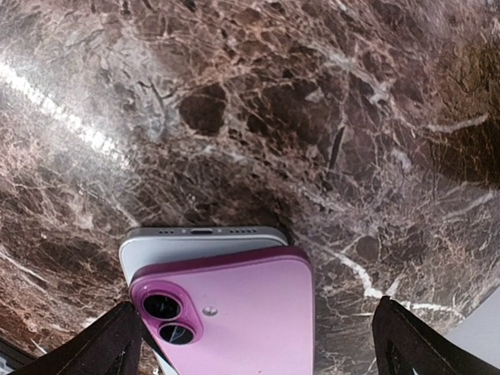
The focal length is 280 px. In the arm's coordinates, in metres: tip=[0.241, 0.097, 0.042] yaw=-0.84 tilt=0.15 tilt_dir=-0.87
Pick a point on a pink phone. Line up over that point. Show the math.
Pink phone: pixel (240, 310)
Where the gripper would land: (254, 304)
Gap right in the picture ≈ -0.005 m
Gap up in the picture ≈ -0.003 m
Picture right, in the arm's axes = (cos(yaw), sin(yaw)) = (cos(-0.84), sin(-0.84)) = (0.667, -0.745)
Picture up, in the arm's axes = (-sin(yaw), cos(yaw)) = (0.745, 0.667)
Move = gap right · picture right + gap up · picture up = -0.005 · (0.667, -0.745) + (-0.003) · (0.745, 0.667) = (-0.006, 0.002) m
Target = tip + move = (0.241, 0.097) + (-0.006, 0.002) = (0.235, 0.099) m
Length of the move = √((-0.006)² + 0.002²) = 0.006 m
Already lined up (within 0.02 m)? 0.006 < 0.02, so yes
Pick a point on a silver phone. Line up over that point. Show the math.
Silver phone: pixel (199, 239)
Where the gripper would land: (254, 304)
Gap right in the picture ≈ -0.018 m
Gap up in the picture ≈ 0.022 m
Picture right, in the arm's axes = (cos(yaw), sin(yaw)) = (cos(-0.84), sin(-0.84)) = (0.667, -0.745)
Picture up, in the arm's axes = (-sin(yaw), cos(yaw)) = (0.745, 0.667)
Move = gap right · picture right + gap up · picture up = -0.018 · (0.667, -0.745) + 0.022 · (0.745, 0.667) = (0.004, 0.028) m
Target = tip + move = (0.241, 0.097) + (0.004, 0.028) = (0.245, 0.125) m
Length of the move = √(0.004² + 0.028²) = 0.028 m
Already lined up (within 0.02 m)? 0.028 ≥ 0.02, so no
